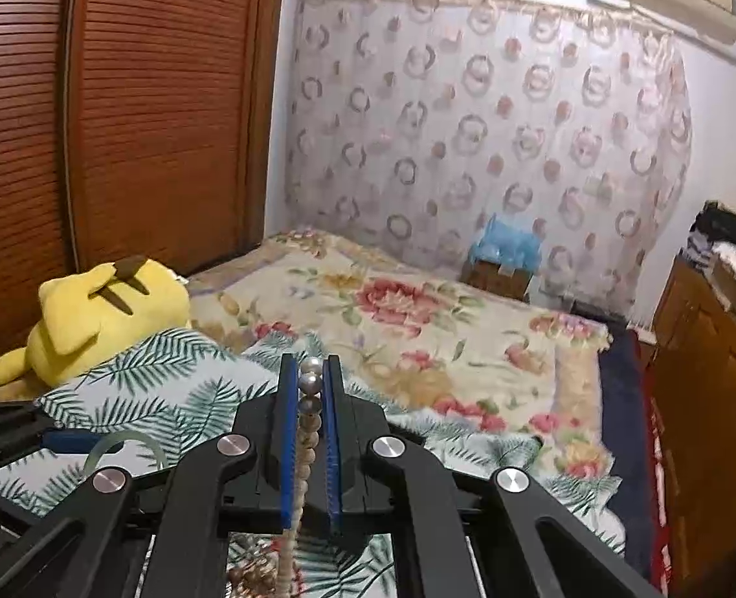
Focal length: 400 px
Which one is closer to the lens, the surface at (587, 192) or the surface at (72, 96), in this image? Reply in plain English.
Of the surface at (587, 192) and the surface at (72, 96), the camera is closer to the surface at (72, 96).

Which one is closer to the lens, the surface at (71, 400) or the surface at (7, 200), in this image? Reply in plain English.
Of the surface at (71, 400) and the surface at (7, 200), the camera is closer to the surface at (71, 400).

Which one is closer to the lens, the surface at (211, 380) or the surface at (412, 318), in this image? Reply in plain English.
Of the surface at (211, 380) and the surface at (412, 318), the camera is closer to the surface at (211, 380).

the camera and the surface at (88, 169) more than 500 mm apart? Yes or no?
yes

